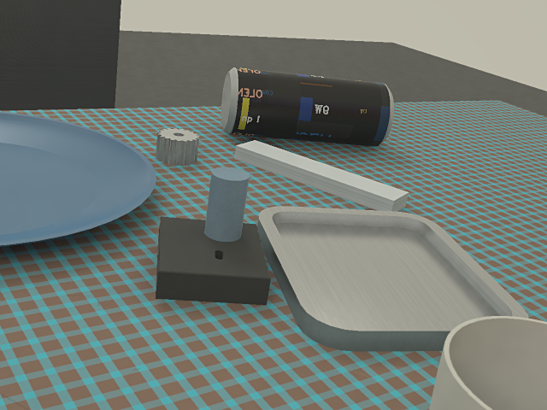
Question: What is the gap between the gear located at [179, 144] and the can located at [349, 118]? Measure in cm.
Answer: 5.1

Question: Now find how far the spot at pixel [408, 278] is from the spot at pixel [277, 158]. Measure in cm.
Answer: 16.2

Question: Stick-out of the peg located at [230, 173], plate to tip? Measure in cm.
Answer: 3.3

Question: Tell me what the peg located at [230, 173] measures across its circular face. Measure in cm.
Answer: 1.9

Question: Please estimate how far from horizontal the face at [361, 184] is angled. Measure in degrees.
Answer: 2

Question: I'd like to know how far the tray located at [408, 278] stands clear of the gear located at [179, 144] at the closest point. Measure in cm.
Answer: 9.9

